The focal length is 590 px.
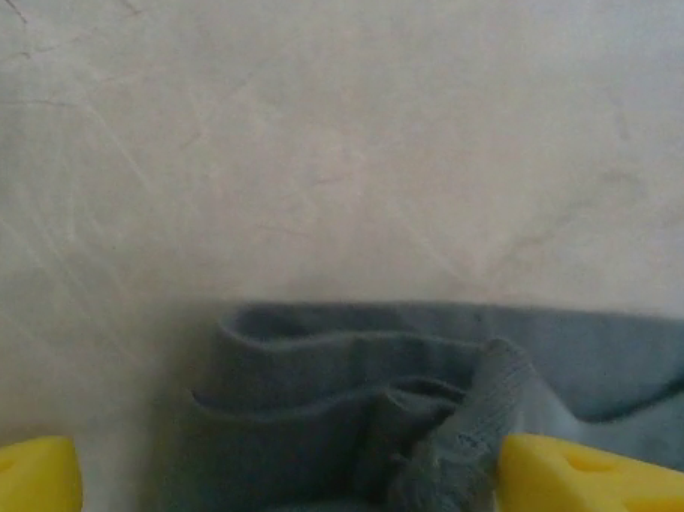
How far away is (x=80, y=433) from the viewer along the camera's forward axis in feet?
0.32

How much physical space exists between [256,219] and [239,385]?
3.1 centimetres

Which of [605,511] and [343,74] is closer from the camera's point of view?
[605,511]

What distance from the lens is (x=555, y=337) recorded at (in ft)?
0.57

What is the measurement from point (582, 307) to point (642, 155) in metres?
0.05

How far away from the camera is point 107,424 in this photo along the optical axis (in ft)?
0.33

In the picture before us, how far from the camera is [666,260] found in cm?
20.8

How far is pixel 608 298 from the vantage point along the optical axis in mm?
190

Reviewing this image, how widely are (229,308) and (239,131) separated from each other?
0.03 m

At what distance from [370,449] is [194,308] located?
0.140 feet

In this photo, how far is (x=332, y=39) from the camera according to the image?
0.11 m

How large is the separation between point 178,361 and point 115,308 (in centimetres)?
1.6

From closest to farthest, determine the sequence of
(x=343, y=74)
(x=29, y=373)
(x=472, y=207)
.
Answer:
1. (x=29, y=373)
2. (x=343, y=74)
3. (x=472, y=207)

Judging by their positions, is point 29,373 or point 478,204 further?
point 478,204

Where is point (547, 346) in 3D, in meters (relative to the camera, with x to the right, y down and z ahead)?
(0.057, 0.025, 0.170)

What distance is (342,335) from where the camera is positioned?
0.12 metres

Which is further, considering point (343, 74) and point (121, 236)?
point (343, 74)

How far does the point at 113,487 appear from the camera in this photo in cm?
10.3

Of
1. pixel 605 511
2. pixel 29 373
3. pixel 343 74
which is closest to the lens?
pixel 605 511

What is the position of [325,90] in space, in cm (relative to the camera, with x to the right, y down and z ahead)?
(-0.3, -3.2, 11.5)

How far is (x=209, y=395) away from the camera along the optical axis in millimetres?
103

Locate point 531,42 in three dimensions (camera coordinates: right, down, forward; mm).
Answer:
(46, -52, 148)

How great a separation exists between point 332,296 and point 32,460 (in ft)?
0.21
